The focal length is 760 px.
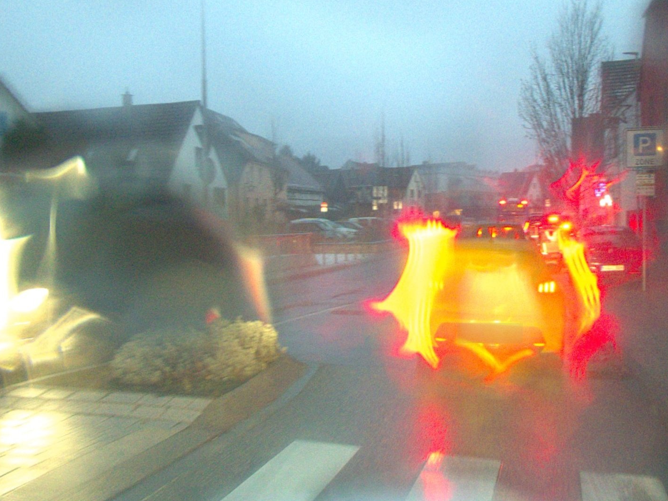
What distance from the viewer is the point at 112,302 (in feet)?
30.9

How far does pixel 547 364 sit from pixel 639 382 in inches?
37.4

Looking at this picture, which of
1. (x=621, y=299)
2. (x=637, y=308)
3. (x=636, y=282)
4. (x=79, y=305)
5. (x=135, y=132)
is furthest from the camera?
(x=135, y=132)

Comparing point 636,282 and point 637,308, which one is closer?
point 637,308

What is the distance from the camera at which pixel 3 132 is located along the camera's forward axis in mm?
34943

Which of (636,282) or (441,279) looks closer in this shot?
(441,279)

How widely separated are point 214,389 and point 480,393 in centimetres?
261

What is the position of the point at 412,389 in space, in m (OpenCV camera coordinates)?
(0.76, 1.29, 7.39)

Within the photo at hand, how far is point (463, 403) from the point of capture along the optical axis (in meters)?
7.48

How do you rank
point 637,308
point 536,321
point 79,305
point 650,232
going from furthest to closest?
point 650,232, point 637,308, point 79,305, point 536,321

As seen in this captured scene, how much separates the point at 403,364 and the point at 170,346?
8.53 ft

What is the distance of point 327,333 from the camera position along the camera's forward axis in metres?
11.2

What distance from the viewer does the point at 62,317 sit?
871 cm

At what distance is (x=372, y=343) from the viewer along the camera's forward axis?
10321 millimetres

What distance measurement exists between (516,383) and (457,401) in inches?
27.0

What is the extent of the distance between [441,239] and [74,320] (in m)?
4.30

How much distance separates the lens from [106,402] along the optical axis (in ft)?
21.0

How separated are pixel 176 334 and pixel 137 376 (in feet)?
1.82

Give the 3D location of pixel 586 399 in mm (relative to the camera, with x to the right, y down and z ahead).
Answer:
(2404, 1353, 7242)

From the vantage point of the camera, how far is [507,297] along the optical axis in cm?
830

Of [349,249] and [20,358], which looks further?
[349,249]

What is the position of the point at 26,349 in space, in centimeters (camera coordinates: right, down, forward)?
(-352, 108, 871)

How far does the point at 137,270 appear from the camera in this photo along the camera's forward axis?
9845 millimetres
